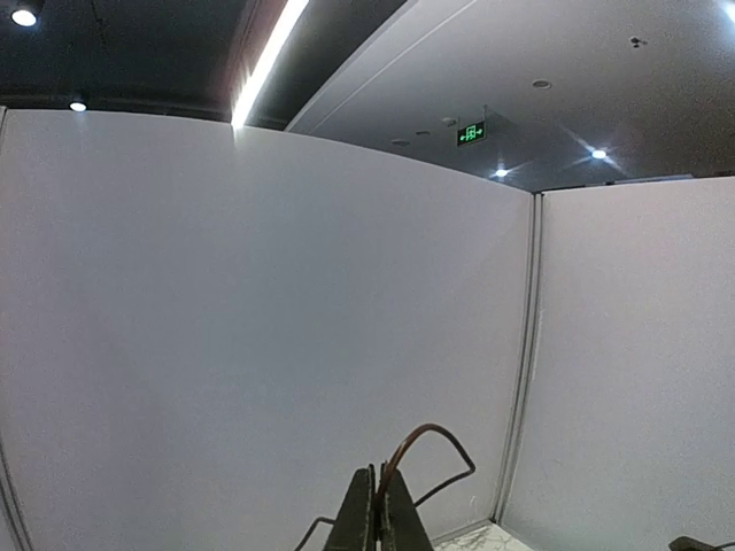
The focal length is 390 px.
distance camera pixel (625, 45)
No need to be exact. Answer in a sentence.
The camera is 1446mm from pixel (625, 45).

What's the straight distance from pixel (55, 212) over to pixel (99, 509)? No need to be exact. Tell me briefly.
About 541mm.

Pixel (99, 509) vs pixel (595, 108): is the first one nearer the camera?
yes

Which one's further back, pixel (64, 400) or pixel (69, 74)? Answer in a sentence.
Pixel (69, 74) is further away.

